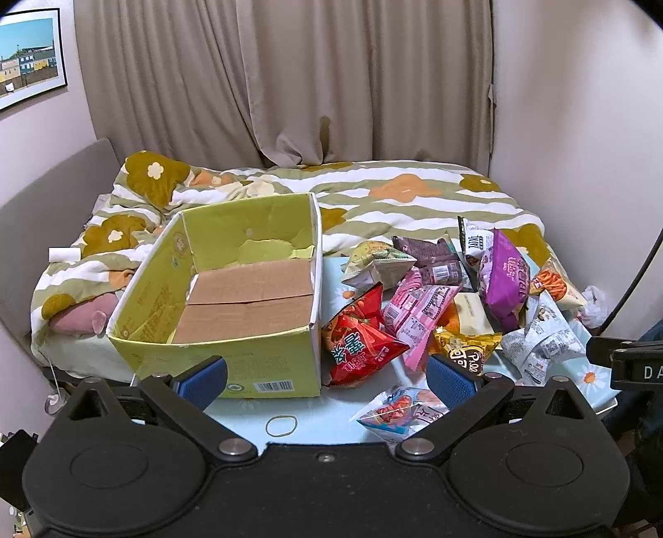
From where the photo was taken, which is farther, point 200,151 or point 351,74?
point 200,151

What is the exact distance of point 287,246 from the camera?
54.3 cm

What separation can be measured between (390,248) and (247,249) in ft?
0.843

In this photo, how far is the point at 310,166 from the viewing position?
4.800ft

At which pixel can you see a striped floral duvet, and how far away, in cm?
[373,190], 115.2 cm

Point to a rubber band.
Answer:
(281, 426)

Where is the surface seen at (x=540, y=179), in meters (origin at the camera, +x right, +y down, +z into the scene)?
(0.894, -0.452, 1.005)

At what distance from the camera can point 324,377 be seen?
36.4 centimetres

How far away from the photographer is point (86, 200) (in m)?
1.071

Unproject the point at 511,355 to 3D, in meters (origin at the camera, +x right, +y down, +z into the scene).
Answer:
(0.239, 0.088, 0.343)

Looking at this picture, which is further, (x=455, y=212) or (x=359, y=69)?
(x=359, y=69)

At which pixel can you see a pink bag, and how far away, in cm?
(414, 310), 36.4 cm

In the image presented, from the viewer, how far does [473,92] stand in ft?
3.974

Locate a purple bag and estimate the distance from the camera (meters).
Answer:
[503,277], 0.357 meters

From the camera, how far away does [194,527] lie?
3.6cm

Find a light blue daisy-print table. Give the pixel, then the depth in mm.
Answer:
(315, 414), 340 mm

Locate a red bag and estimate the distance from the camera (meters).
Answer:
(356, 343), 0.328 meters

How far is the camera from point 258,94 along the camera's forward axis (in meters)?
1.165

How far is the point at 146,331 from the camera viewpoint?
1.187 ft

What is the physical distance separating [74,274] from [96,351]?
243mm

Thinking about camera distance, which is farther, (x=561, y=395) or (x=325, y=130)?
(x=325, y=130)

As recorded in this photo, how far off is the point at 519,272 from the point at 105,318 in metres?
0.975

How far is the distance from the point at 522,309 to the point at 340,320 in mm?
277
